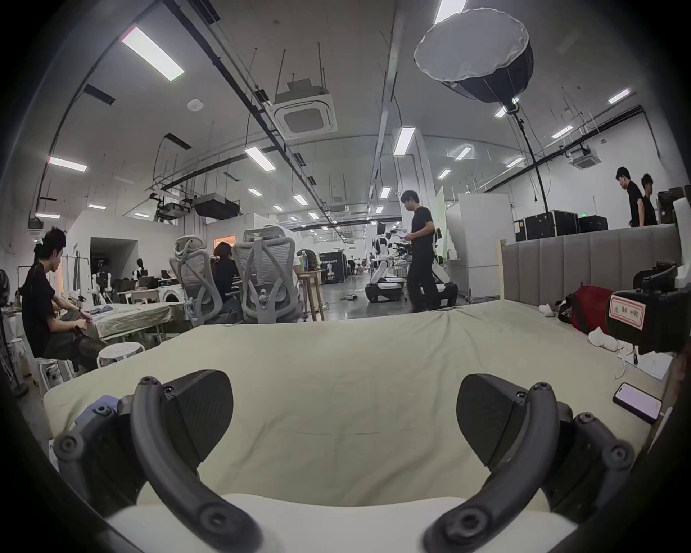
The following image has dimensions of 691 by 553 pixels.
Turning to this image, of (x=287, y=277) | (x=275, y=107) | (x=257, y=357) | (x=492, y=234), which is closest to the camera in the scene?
(x=257, y=357)

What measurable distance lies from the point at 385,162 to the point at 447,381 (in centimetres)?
715.7

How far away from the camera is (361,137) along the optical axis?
215.67 inches

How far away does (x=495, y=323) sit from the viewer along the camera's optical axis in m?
0.708

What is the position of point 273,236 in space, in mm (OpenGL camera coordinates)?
(-543, 302, -1449)

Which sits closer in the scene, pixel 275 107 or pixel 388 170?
pixel 275 107

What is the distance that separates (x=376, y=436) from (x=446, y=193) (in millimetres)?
7575

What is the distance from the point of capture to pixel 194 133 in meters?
3.698

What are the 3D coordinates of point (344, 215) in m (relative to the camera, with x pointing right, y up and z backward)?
(-0.048, 2.319, -7.525)

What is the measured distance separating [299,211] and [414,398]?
309.05 inches

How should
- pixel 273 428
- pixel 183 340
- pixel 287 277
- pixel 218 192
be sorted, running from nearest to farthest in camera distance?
1. pixel 273 428
2. pixel 183 340
3. pixel 287 277
4. pixel 218 192

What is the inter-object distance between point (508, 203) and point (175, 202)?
29.779 ft

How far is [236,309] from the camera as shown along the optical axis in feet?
5.403

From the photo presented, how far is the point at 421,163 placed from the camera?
5472 mm

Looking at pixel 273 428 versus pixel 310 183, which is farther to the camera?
pixel 310 183

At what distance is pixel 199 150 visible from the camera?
4274 millimetres

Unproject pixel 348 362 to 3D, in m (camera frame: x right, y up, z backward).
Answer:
(0.008, -0.259, -0.586)

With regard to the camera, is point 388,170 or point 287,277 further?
point 388,170

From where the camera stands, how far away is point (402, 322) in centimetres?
94.4

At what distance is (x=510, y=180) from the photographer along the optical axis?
17.746 ft

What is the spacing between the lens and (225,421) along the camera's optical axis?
0.255 feet

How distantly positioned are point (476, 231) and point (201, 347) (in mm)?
3544

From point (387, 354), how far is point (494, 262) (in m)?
3.128
